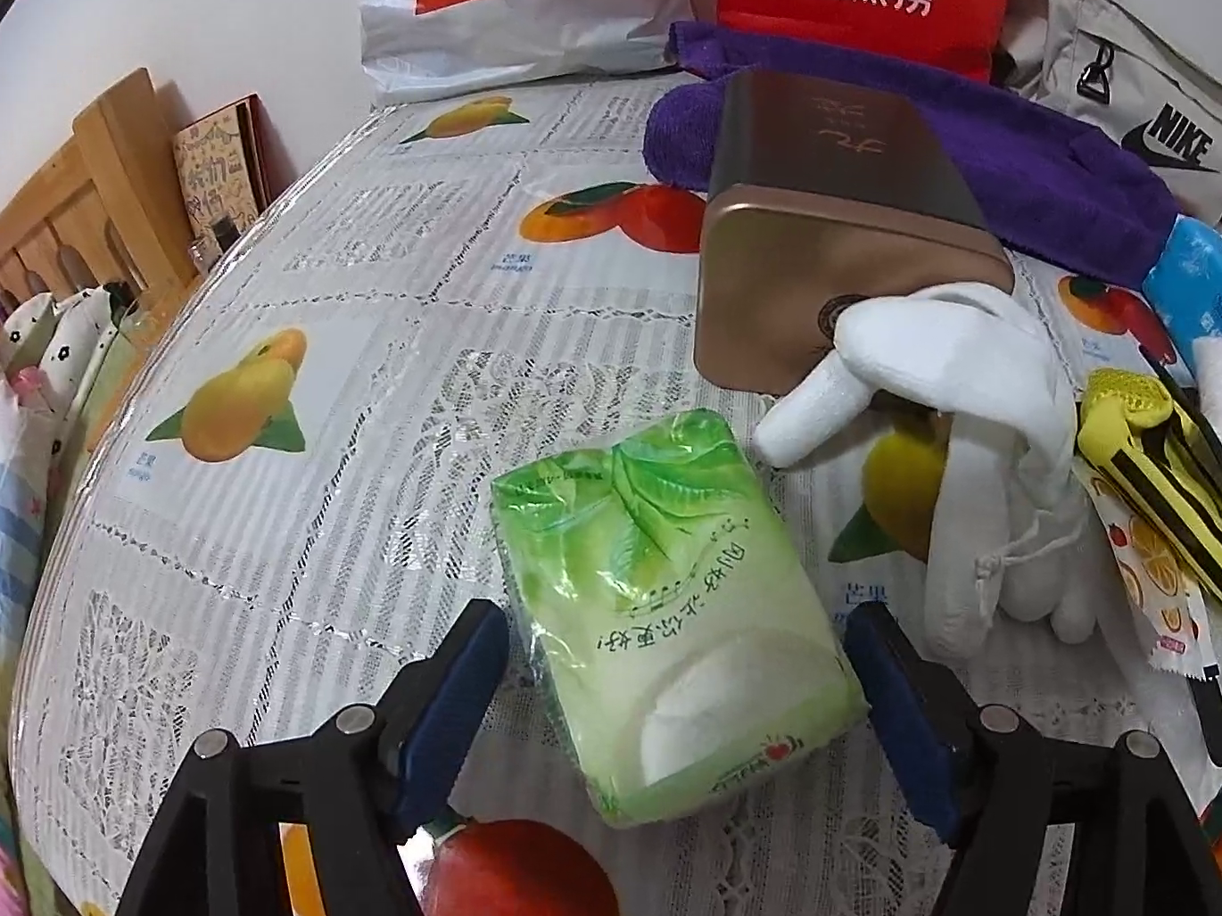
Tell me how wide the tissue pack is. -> About 5.0 cm, judging by the image.
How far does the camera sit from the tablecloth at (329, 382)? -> I'd estimate 16.0 cm.
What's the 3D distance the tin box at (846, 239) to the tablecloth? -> Just about 16.6 cm.
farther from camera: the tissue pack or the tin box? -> The tin box, by depth.
